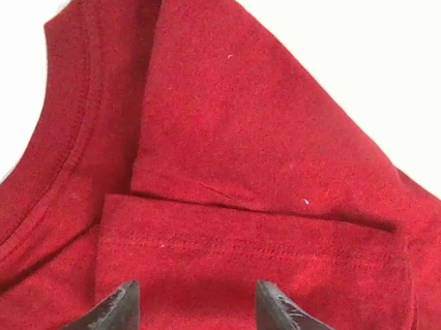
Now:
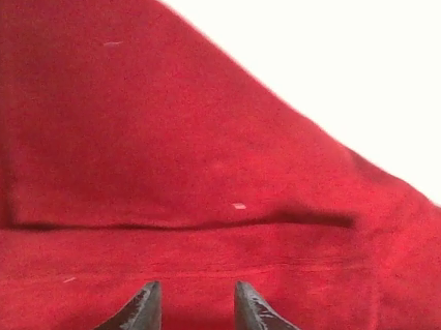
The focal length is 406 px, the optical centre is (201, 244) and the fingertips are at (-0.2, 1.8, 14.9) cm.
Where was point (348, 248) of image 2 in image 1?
[391, 250]
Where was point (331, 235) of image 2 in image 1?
[378, 237]
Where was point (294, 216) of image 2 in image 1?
[349, 217]
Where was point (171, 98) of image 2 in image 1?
[264, 106]
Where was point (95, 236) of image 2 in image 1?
[190, 210]
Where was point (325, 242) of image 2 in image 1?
[372, 242]
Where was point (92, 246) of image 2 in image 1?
[186, 218]
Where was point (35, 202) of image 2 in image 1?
[149, 175]
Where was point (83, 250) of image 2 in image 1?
[178, 221]
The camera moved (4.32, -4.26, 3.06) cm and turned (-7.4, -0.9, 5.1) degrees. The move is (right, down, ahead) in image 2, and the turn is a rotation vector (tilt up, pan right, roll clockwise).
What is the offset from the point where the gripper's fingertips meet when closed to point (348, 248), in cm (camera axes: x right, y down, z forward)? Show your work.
Same point in image 1: (391, 250)
Lens distortion: small
Without the rotation = (391, 250) rotated by (7.4, 0.9, -5.1) degrees = (398, 180)
Shift in y = 180 - 248 = -68 px
Pixels from centre = 180 - 244 = -64 px
Depth = (focal length * move down - pixels from centre * move ahead) / shift = (406 * (-4.26) - (-64) * 3.06) / (-68) = (-1729.56 - (-195.84)) / (-68) = -1533.72 / (-68) = 22.6 cm
Right of the camera = (x - centre x) * depth / focal length = (348 - 201) * 22.6 / 406 = 8.2 cm
Down from the camera = (y - centre y) * depth / focal length = (248 - 244) * 22.6 / 406 = 0.2 cm
From the fingertips = (right, down, depth) - fingertips = (8.2, 0.2, 22.6) - (-0.2, 1.8, 14.9) = (8.4, -1.6, 7.7) cm
If I closed now, would that point be between the fingertips? no
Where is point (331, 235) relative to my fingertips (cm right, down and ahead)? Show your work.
Same point in image 1: (378, 237)
Lens distortion: small
Without the rotation = (378, 237) rotated by (7.4, 0.9, -5.1) degrees = (384, 168)
Shift in y = 168 - 235 = -67 px
Pixels from centre = 168 - 244 = -76 px
Depth = (focal length * move down - pixels from centre * move ahead) / shift = (406 * (-4.26) - (-76) * 3.06) / (-67) = (-1729.56 - (-232.56)) / (-67) = -1497 / (-67) = 22.3 cm
Right of the camera = (x - centre x) * depth / focal length = (331 - 201) * 22.3 / 406 = 7.1 cm
Down from the camera = (y - centre y) * depth / focal length = (235 - 244) * 22.3 / 406 = -0.5 cm
From the fingertips = (right, down, depth) - fingertips = (7.1, -0.5, 22.3) - (-0.2, 1.8, 14.9) = (7.3, -2.3, 7.4) cm
If I closed now, would that point be between the fingertips? no
